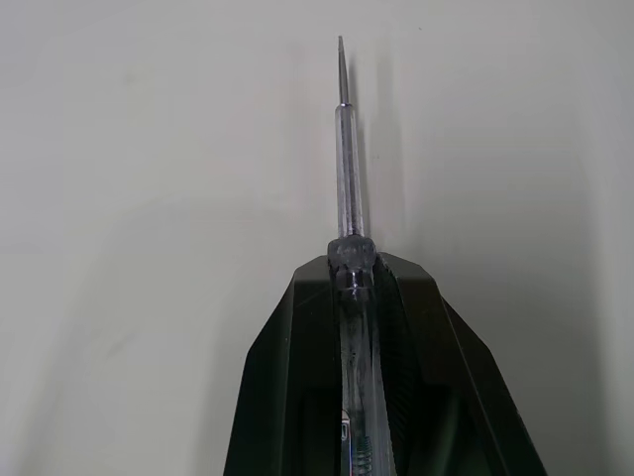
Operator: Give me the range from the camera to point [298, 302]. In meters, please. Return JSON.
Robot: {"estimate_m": 0.072}
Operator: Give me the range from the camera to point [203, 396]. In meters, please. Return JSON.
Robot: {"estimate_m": 0.095}
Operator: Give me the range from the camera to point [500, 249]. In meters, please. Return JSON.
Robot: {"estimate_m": 0.105}
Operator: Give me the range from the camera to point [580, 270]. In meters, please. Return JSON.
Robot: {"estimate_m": 0.103}
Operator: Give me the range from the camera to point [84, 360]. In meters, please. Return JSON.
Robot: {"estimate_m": 0.098}
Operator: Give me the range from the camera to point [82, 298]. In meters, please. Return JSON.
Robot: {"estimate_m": 0.101}
